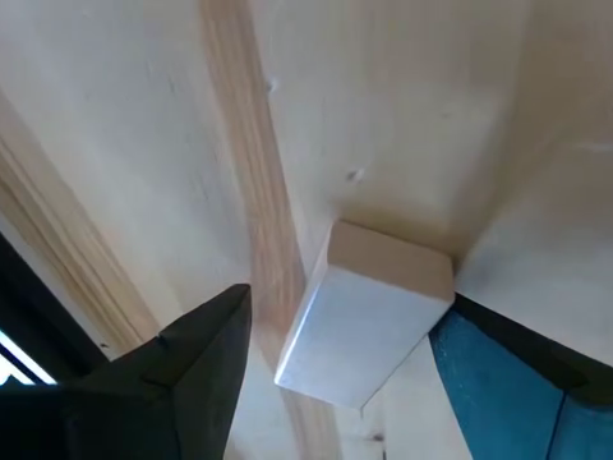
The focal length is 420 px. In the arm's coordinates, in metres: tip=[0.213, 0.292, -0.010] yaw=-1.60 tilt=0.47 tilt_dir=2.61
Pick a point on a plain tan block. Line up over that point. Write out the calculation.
Plain tan block: at (373, 300)
Where the gripper would land: (347, 305)
Error right in the picture ≈ 0.006 m
Error up in the picture ≈ 0.019 m
Picture right, in the arm's axes = (cos(yaw), sin(yaw)) = (cos(-1.60), sin(-1.60)) = (-0.029, -1.000)
Picture up, in the arm's axes = (-sin(yaw), cos(yaw)) = (1.000, -0.029)
Move = error right · picture right + error up · picture up = 0.006 · (-0.029, -1.000) + 0.019 · (1.000, -0.029) = (0.019, -0.007) m
Goal = tip + move = (0.213, 0.292) + (0.019, -0.007) = (0.232, 0.285) m
Length of the move = √(0.019² + (-0.007)²) = 0.02025 m
Lined up before moving (within 0.02 m)? 0.02025 ≥ 0.02, so no
